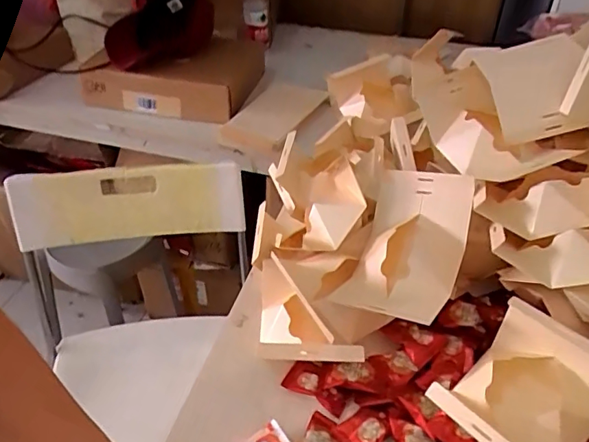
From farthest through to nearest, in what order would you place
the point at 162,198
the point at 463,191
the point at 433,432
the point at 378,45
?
1. the point at 378,45
2. the point at 162,198
3. the point at 463,191
4. the point at 433,432

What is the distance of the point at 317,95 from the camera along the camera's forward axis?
3.702 feet

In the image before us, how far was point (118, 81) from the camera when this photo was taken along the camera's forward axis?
3.584ft

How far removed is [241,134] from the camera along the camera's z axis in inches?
39.94

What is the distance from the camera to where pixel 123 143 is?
108.9 cm

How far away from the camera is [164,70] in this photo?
3.548 feet

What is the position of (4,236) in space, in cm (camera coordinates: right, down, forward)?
(-79.5, 4.2, 139.0)

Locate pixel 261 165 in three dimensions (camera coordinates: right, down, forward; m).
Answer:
(-0.067, -0.112, 1.027)

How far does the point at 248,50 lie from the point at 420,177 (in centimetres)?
71.8

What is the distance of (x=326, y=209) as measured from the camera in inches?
26.90

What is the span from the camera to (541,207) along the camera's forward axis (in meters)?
0.616

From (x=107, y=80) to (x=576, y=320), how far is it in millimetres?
981

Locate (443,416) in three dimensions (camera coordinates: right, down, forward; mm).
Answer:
(163, 215, 555)

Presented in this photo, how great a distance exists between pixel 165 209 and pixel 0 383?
2.012 feet

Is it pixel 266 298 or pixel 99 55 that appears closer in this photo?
pixel 266 298

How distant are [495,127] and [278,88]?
57.0 centimetres

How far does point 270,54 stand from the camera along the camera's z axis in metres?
1.217

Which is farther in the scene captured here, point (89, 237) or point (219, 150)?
point (219, 150)

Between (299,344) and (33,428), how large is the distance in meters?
0.331

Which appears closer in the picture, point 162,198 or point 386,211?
point 386,211

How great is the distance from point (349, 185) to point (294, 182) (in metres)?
0.118

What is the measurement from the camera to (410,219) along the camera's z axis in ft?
2.145

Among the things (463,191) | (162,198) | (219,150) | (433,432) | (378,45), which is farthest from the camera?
(378,45)
